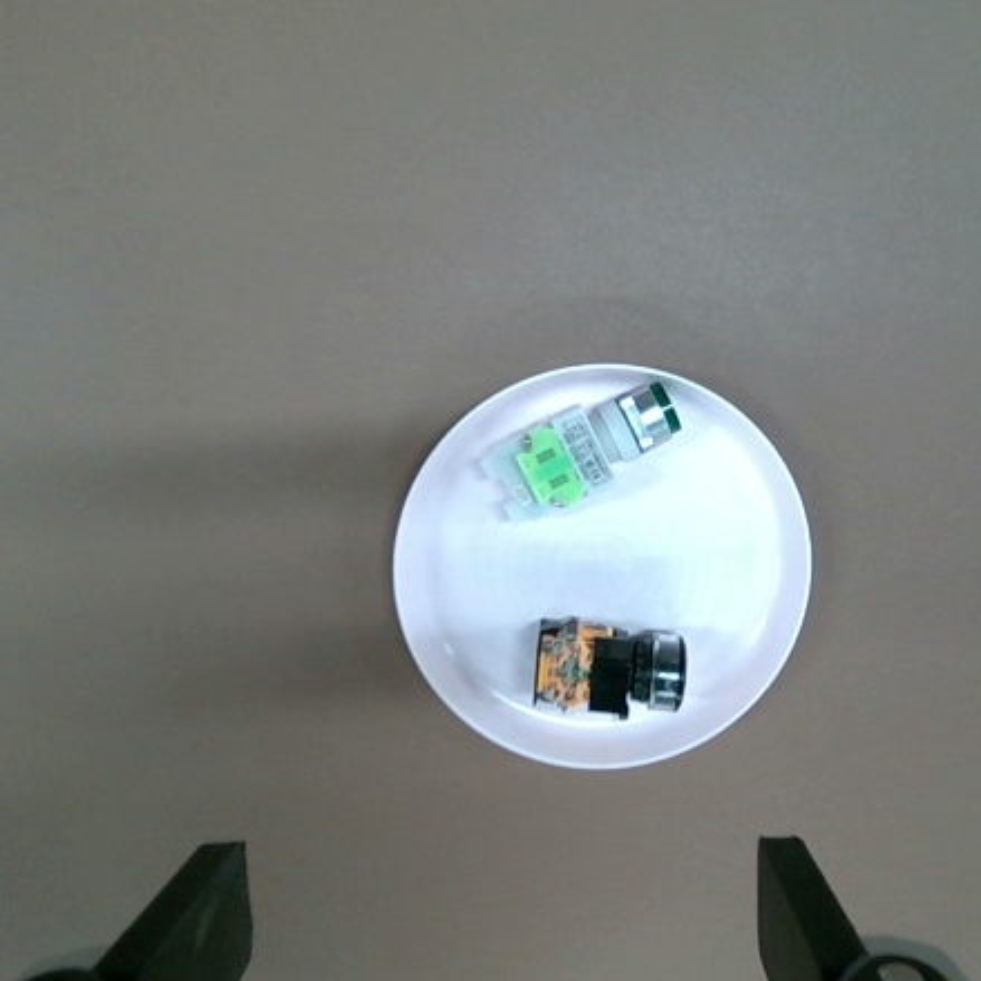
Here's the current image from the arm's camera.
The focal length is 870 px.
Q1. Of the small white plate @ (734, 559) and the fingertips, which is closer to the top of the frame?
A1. the small white plate @ (734, 559)

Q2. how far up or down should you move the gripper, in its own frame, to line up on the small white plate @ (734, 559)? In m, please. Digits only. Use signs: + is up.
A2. 0.023

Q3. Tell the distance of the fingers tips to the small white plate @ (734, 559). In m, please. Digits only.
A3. 0.257

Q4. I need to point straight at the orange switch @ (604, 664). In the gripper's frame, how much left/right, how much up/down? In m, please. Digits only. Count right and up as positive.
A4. 0.033, -0.020

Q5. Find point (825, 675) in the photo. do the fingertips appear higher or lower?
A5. lower

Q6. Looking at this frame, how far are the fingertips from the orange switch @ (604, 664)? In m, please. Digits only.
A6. 0.219

